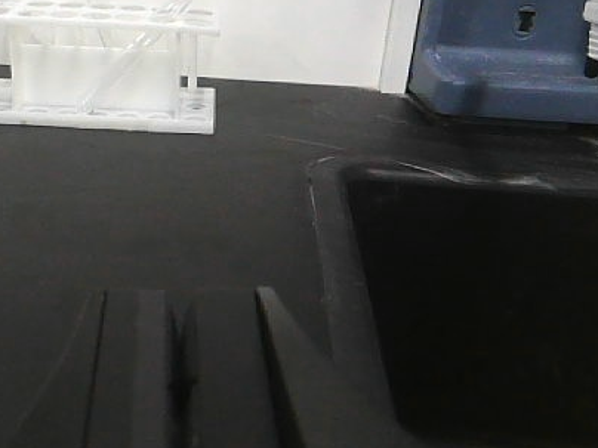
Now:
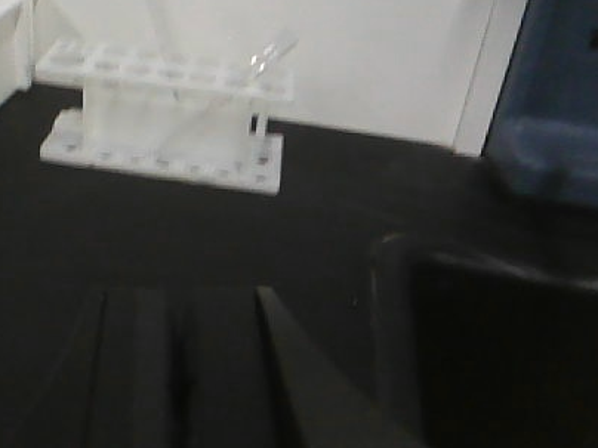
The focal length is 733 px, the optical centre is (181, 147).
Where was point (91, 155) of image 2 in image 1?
[21, 112]
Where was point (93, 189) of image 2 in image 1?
[27, 140]
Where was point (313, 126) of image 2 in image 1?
[243, 80]
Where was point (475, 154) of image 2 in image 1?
[400, 92]
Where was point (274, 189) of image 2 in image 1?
[210, 129]
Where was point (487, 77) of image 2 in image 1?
[404, 13]
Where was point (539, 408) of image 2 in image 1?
[486, 316]
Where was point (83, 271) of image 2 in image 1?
[20, 205]
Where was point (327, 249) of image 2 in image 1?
[265, 171]
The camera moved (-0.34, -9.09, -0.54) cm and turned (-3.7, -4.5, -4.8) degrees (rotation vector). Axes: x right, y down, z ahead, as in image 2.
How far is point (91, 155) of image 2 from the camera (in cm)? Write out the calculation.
In image 1: (21, 112)
Lens distortion: small
Corrected for the turn = (21, 112) rotated by (3.7, 4.5, 4.8) degrees = (85, 54)
Shift in y = 54 - 155 = -101 px
Pixels from centre = 54 - 147 = -93 px
Depth = (focal length * move down - pixels from centre * move ahead) / shift = (733 * (-9.09) - (-93) * (-0.54)) / (-101) = (-6662.97 - 50.22) / (-101) = -6713.19 / (-101) = 66.5 cm
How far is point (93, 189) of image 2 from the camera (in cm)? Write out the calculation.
In image 1: (27, 140)
Lens distortion: small
Corrected for the turn = (27, 140) rotated by (3.7, 4.5, 4.8) degrees = (89, 83)
Shift in y = 83 - 189 = -106 px
Pixels from centre = 83 - 147 = -64 px
Depth = (focal length * move down - pixels from centre * move ahead) / shift = (733 * (-9.09) - (-64) * (-0.54)) / (-106) = (-6662.97 - 34.56) / (-106) = -6697.53 / (-106) = 63.2 cm
